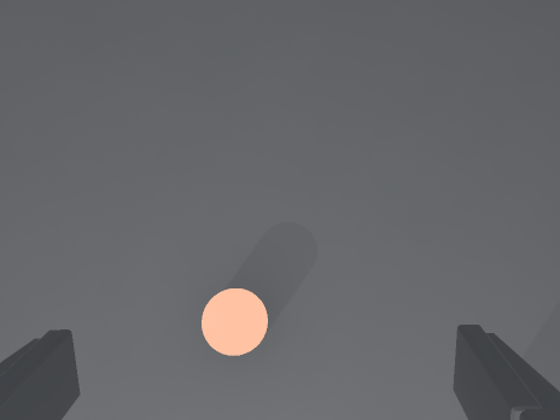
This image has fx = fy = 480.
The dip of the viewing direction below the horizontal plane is 76°.
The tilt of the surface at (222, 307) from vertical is 90°.
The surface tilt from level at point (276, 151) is 0°.
